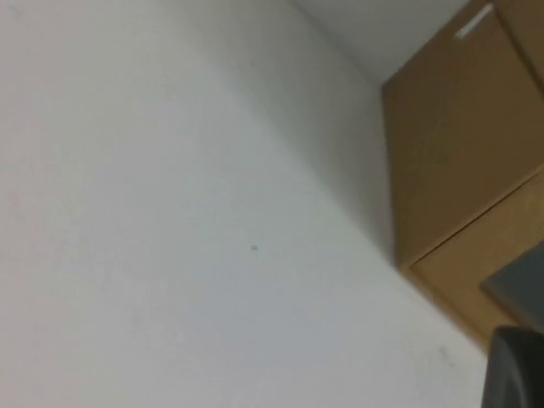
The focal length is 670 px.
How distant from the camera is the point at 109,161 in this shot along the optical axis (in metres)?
0.35

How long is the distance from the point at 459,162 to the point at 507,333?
16.85 inches

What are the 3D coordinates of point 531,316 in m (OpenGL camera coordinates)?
(0.192, -0.084, -0.495)

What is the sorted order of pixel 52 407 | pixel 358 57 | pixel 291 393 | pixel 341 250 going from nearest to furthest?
pixel 52 407
pixel 291 393
pixel 341 250
pixel 358 57

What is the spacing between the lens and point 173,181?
374mm

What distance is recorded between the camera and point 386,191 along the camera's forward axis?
0.59 metres

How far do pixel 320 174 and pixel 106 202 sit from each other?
0.23m

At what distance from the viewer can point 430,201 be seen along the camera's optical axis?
1.700 feet

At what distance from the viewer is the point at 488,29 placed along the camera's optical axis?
626mm

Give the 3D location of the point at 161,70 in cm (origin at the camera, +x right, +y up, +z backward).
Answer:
(-7.4, 8.9, -45.5)

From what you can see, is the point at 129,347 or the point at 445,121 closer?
the point at 129,347

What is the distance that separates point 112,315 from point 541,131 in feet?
1.05

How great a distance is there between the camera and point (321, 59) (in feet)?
2.37

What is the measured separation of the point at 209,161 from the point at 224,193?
0.087 feet

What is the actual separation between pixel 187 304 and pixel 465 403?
21.9 cm

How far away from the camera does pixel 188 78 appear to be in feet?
1.56

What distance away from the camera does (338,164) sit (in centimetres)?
55.5

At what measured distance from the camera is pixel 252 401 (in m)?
0.29

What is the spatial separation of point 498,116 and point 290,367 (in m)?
0.29

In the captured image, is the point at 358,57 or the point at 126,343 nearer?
the point at 126,343

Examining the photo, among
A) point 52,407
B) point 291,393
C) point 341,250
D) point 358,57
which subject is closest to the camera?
point 52,407

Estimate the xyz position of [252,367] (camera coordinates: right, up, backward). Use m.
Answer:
(-0.009, -0.077, -0.311)
